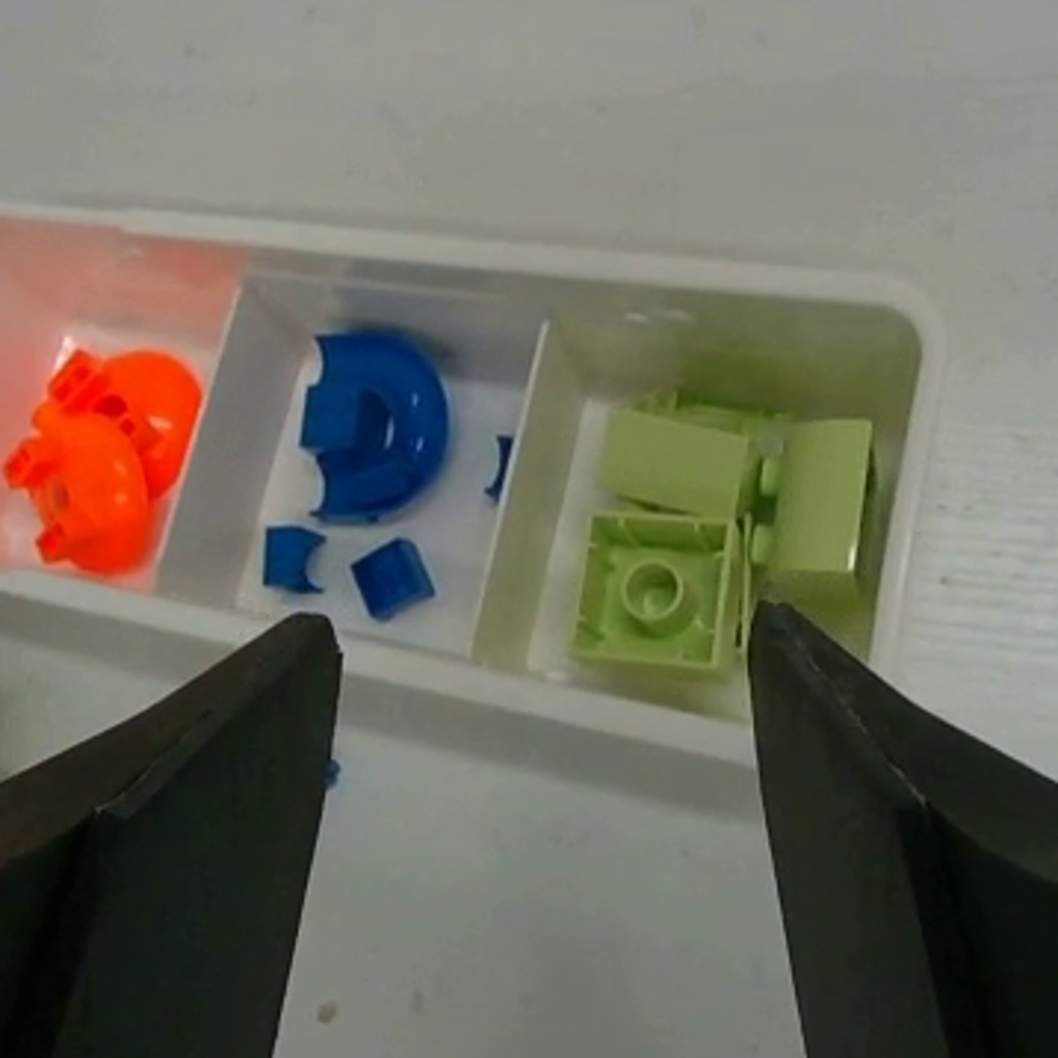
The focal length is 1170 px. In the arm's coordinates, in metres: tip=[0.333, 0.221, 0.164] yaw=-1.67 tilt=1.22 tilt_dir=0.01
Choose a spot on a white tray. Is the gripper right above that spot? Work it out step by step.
White tray: pixel (521, 270)
Going straight down, the gripper lands at: (675, 714)
Error right in the image: about -0.030 m
Error up in the image: about 0.097 m
Image right, in the arm's axes = (cos(yaw), sin(yaw)) = (cos(-1.67), sin(-1.67)) = (-0.099, -0.995)
Image up, in the arm's axes = (-sin(yaw), cos(yaw)) = (0.995, -0.099)
Move = error right * image right + error up * image up = -0.030 * (-0.099, -0.995) + 0.097 * (0.995, -0.099) = (0.099, 0.020) m
Goal = tip + move = (0.333, 0.221) + (0.099, 0.020) = (0.432, 0.241) m
Length of the move = sqrt(0.099^2 + 0.020^2) = 0.101 m
Lined up (within 0.02 m)? 0.101 >= 0.02, so no
